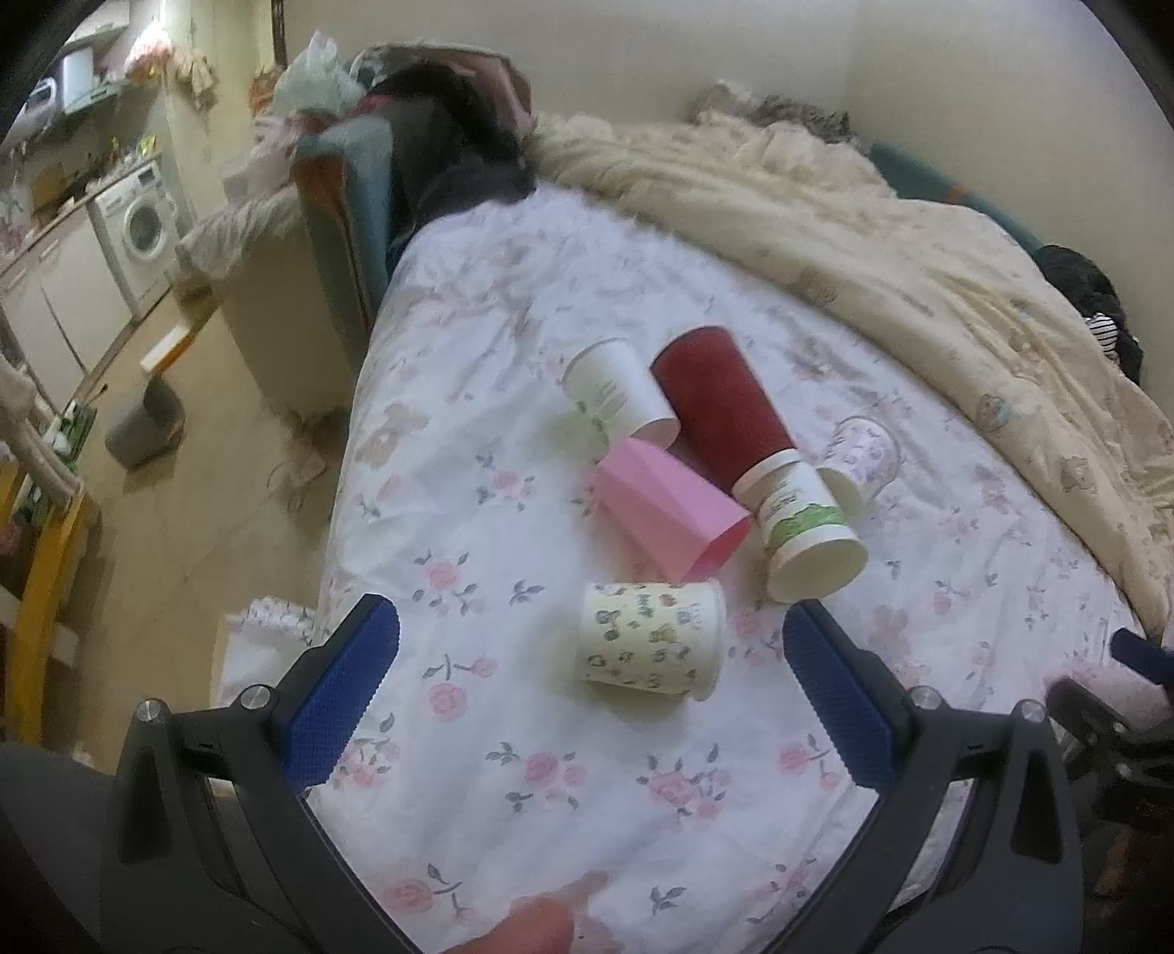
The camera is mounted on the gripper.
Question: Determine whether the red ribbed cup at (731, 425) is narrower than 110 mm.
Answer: Yes

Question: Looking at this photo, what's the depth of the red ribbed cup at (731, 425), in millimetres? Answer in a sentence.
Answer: The camera is 317 mm from the red ribbed cup at (731, 425).

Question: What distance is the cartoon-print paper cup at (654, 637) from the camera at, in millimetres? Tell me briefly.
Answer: About 208 mm.

